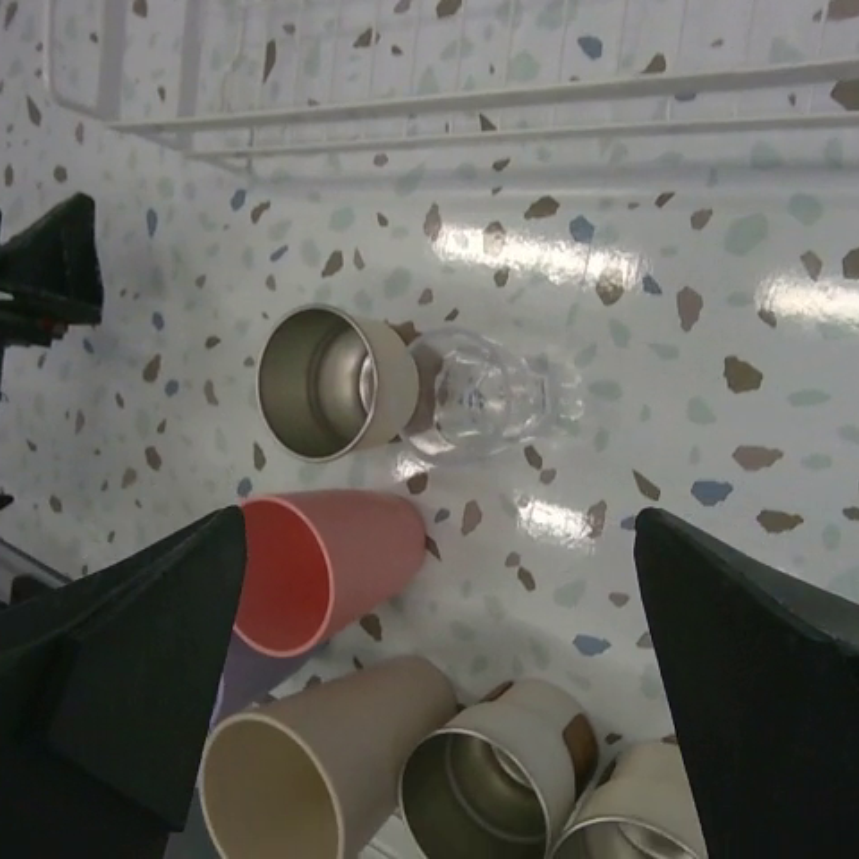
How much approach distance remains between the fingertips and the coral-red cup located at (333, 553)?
It's 0.085 m.
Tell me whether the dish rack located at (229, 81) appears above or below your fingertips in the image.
The dish rack located at (229, 81) appears above the fingertips in the image.
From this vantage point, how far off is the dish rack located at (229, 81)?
The depth is 0.474 m.
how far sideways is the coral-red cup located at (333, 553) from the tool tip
Something like 0.050 m to the left.
